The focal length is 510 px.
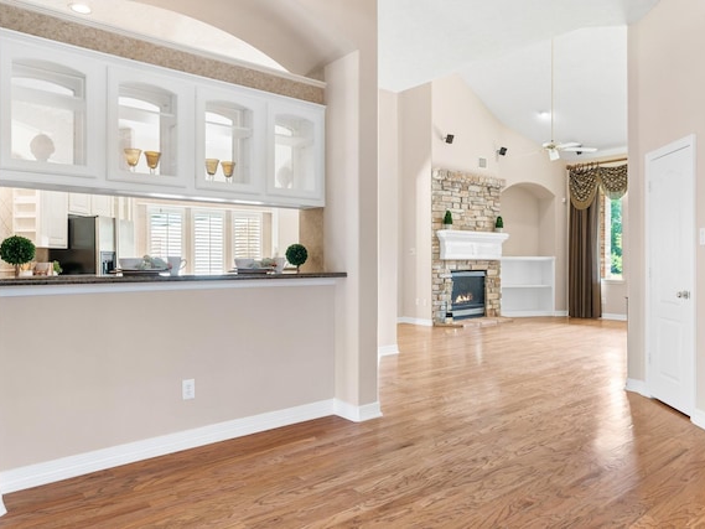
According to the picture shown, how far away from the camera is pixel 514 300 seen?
11.0 meters

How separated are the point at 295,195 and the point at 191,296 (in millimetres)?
1070

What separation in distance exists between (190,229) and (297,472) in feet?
23.2

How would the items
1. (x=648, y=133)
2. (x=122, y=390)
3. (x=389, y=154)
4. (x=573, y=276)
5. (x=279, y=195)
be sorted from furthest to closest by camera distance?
(x=573, y=276), (x=389, y=154), (x=648, y=133), (x=279, y=195), (x=122, y=390)

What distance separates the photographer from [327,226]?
397cm

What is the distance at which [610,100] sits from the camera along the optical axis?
8830mm

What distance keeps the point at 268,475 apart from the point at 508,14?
4.13m

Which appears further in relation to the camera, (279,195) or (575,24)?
(575,24)

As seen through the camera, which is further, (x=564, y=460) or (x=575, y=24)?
(x=575, y=24)

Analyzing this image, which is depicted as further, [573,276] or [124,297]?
[573,276]

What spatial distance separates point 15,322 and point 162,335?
766 mm

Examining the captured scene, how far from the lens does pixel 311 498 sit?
2543 mm

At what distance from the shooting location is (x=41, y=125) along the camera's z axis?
278 centimetres

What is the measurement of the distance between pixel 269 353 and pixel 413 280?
6.19m

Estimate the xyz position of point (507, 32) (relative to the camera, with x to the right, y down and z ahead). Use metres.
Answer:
(1.45, -2.17, 4.80)

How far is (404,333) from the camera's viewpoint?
27.2 feet

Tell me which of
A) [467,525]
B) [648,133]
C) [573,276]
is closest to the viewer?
[467,525]

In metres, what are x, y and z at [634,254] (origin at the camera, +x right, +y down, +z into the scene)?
(2.56, -0.09, 4.63)

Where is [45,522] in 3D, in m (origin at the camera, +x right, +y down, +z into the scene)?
(-1.37, 1.15, 2.29)

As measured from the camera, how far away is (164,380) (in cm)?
311

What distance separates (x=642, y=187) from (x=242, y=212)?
698 centimetres

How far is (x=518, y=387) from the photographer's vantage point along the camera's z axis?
4783 millimetres

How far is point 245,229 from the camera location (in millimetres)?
9752
